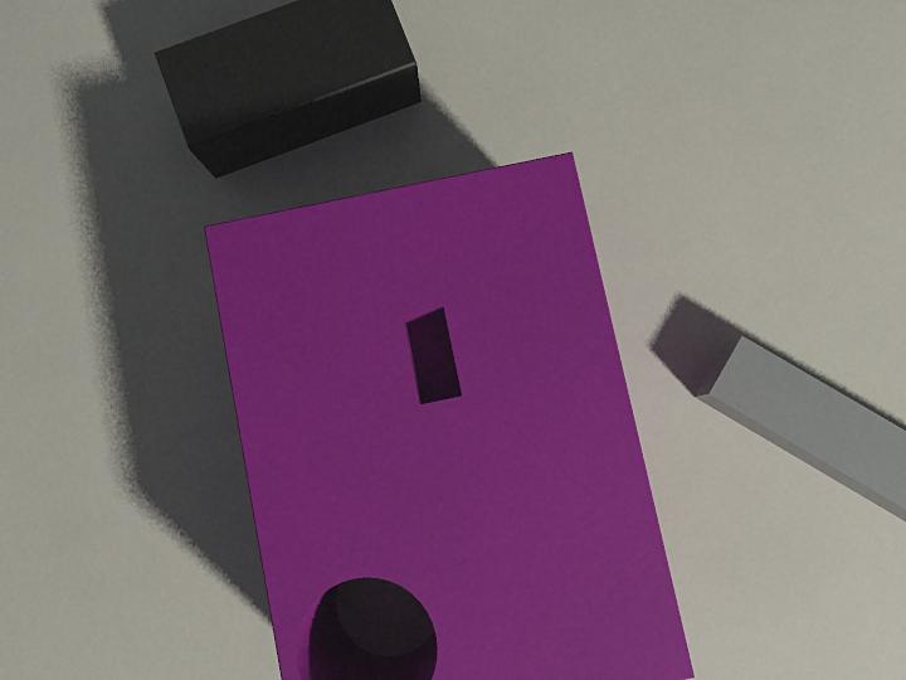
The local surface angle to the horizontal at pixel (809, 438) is 0°.
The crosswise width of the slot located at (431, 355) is 1.2 cm.
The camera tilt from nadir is 7°.
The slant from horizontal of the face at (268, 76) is 0°.
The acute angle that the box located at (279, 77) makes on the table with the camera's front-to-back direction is 73°.
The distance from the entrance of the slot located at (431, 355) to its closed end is 1.7 cm.
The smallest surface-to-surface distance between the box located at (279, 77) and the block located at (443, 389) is 4.3 cm.
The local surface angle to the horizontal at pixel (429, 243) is 0°.
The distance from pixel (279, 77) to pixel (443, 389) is 12.8 cm.
